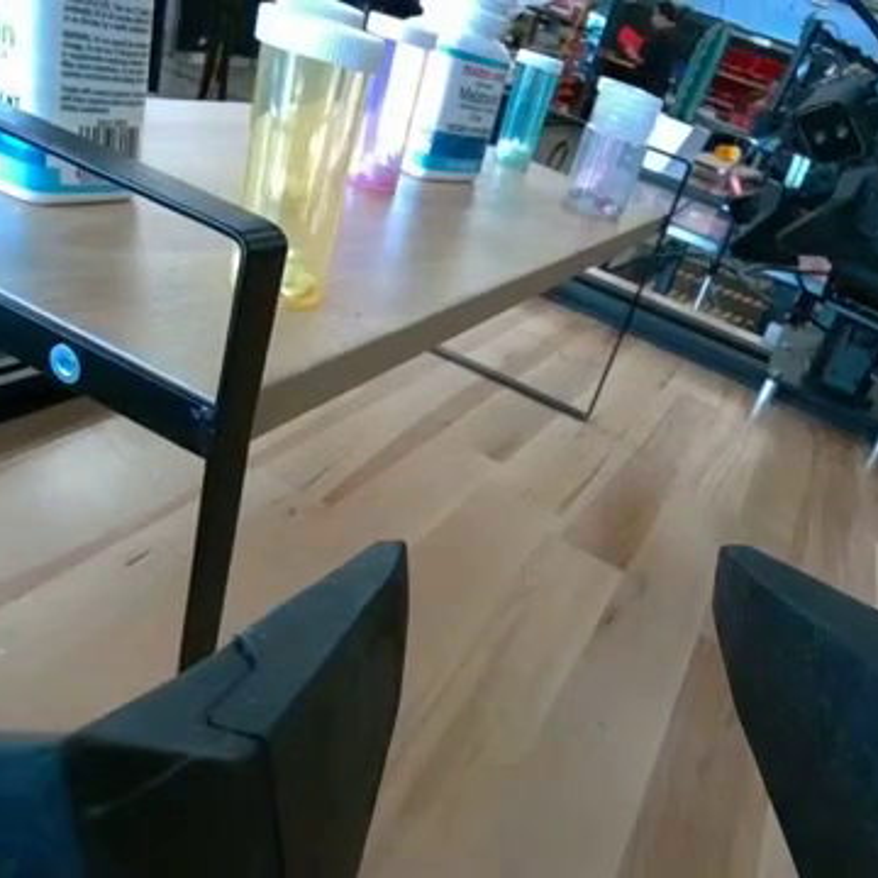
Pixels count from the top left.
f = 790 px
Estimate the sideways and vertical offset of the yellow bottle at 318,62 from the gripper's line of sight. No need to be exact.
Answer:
Left 47 mm; up 74 mm.
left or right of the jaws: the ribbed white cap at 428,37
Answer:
Left.
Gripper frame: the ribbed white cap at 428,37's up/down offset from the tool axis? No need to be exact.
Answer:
Up 103 mm.
